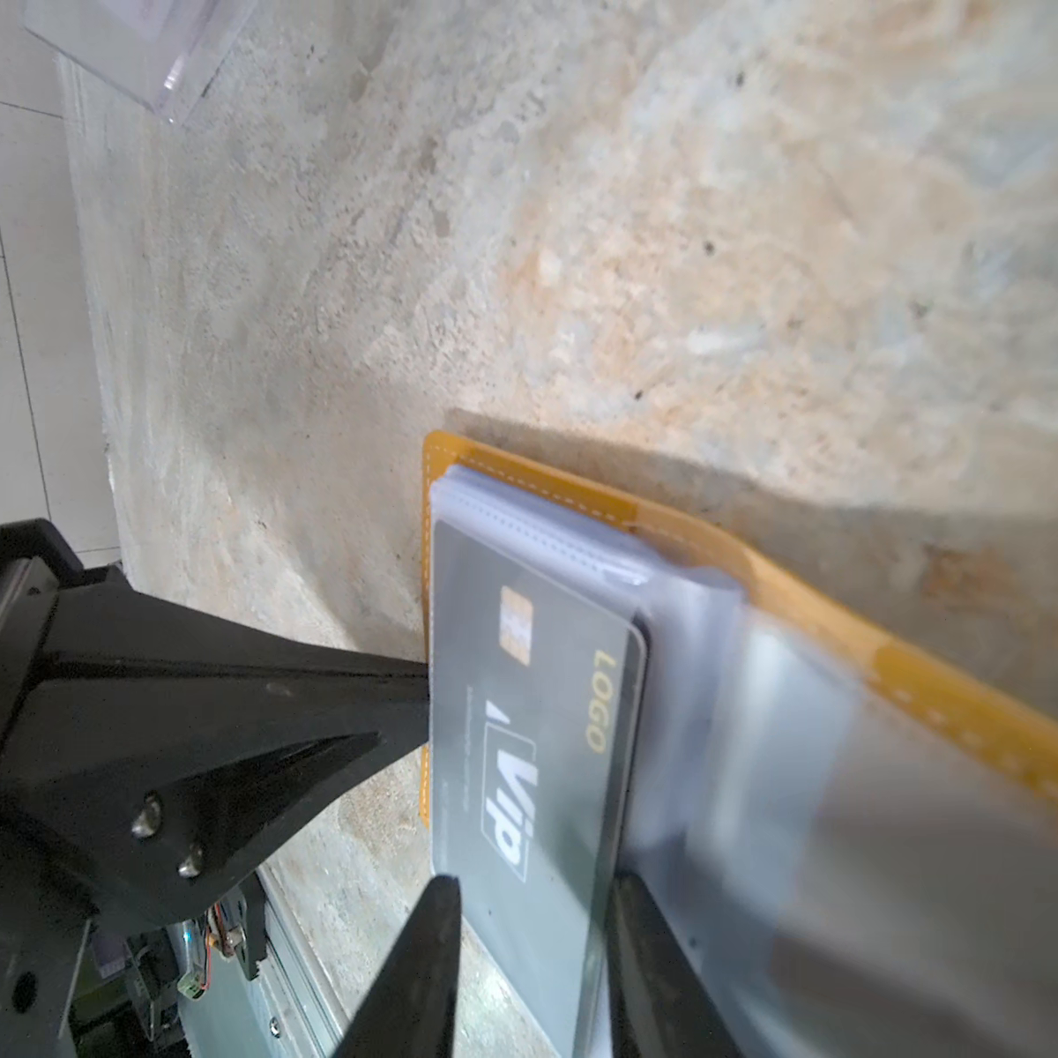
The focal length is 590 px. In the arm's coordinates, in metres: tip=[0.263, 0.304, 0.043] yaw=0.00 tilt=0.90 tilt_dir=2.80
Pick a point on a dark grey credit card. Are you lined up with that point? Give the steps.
Dark grey credit card: at (538, 663)
Spot straight below the gripper: (558, 882)
Offset right in the image ≈ -0.005 m
Offset up in the image ≈ 0.034 m
Image right, in the arm's axes = (cos(yaw), sin(yaw)) = (cos(0.00), sin(0.00)) = (1.000, 0.000)
Image up, in the arm's axes = (-sin(yaw), cos(yaw)) = (0.000, 1.000)
Move = offset right × image right + offset up × image up = -0.005 × (1.000, 0.000) + 0.034 × (0.000, 1.000) = (-0.005, 0.034) m
Target = tip + move = (0.263, 0.304) + (-0.005, 0.034) = (0.258, 0.338) m
Distance to move = √((-0.005)² + 0.034²) = 0.034 m
Lined up (within 0.02 m)? 0.034 ≥ 0.02, so no
